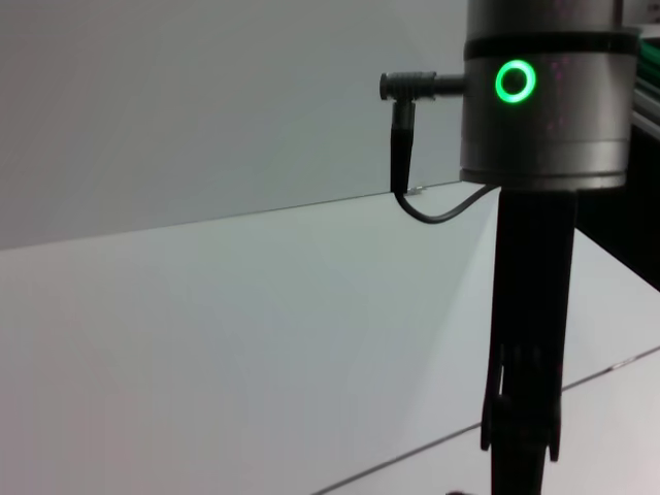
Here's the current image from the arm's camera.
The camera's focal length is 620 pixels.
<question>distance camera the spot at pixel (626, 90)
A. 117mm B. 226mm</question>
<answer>B</answer>
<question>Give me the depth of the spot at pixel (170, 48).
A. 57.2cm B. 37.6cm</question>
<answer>A</answer>
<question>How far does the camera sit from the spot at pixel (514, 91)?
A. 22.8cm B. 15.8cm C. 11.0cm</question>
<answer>A</answer>
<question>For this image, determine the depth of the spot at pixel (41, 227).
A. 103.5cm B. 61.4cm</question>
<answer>B</answer>
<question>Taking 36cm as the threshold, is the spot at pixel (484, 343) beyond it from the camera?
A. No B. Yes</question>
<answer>B</answer>
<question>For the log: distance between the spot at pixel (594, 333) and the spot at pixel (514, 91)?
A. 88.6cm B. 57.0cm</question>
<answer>B</answer>
